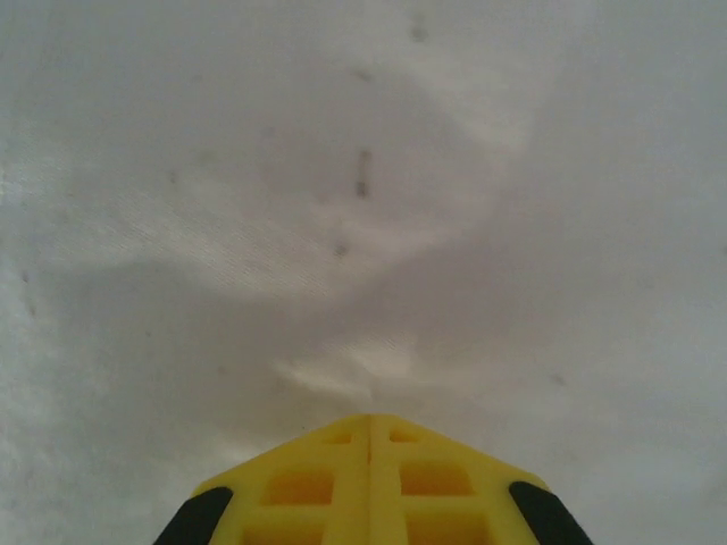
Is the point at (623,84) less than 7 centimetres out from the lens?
No.
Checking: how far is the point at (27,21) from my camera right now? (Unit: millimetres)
80
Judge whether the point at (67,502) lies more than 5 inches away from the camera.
No.
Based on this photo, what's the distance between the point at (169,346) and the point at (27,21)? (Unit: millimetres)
66
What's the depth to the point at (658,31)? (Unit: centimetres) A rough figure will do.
9
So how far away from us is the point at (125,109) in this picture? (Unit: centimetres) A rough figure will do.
8
